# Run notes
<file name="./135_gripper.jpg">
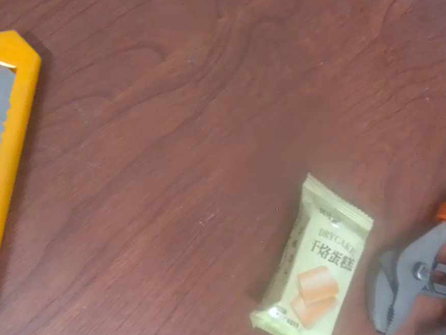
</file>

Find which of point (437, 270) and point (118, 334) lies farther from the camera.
Point (437, 270).

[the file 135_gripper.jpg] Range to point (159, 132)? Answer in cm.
18.2 cm.

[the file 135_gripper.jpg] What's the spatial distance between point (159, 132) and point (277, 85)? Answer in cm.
7.5 cm.

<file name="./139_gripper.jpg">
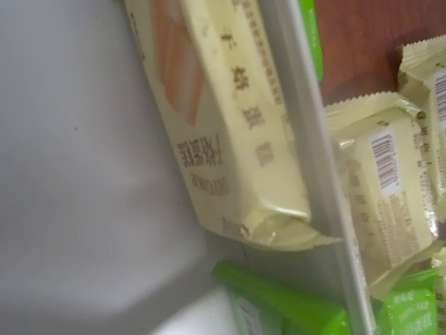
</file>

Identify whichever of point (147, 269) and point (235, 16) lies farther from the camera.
Point (147, 269).

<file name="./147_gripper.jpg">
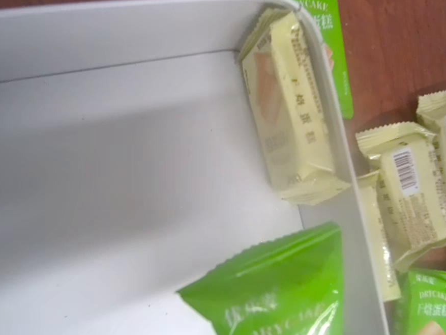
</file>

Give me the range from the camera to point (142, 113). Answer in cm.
17.7 cm.

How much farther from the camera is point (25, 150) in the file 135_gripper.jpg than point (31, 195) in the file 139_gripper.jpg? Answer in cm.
6.6 cm.

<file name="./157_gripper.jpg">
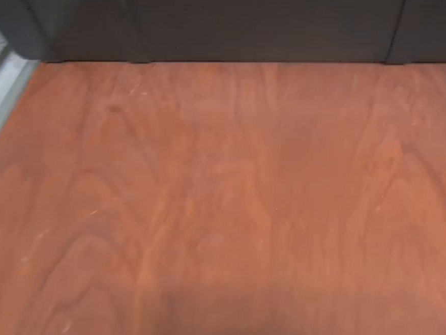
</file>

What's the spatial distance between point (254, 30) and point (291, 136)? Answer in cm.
7.1 cm.

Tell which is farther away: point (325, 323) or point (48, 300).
Point (48, 300).

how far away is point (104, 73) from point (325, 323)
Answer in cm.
22.3 cm.

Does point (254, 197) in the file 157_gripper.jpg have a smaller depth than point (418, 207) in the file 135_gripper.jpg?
Yes.

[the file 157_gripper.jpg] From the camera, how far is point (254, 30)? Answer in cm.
22.7 cm.

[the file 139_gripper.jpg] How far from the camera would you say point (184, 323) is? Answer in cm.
11.7 cm.

